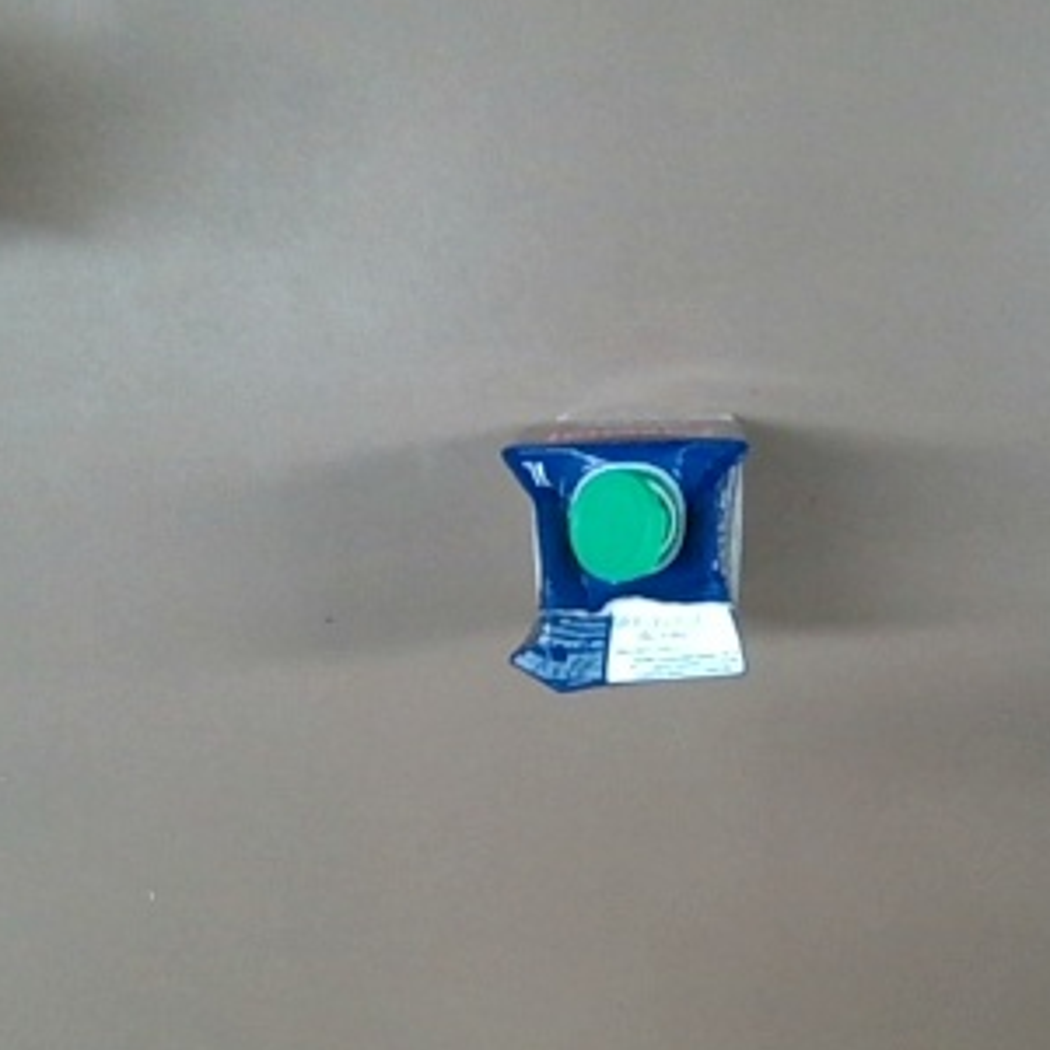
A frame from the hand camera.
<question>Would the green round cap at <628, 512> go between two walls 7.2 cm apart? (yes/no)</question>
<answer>yes</answer>
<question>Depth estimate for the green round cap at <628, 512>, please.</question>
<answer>approximately 37.6 cm</answer>
